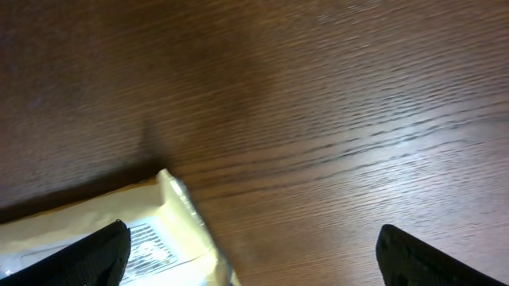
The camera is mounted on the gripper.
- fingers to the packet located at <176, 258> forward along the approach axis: 3.6 cm
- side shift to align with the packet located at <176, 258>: 4.4 cm to the left
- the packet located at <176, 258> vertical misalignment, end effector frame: 5.2 cm down
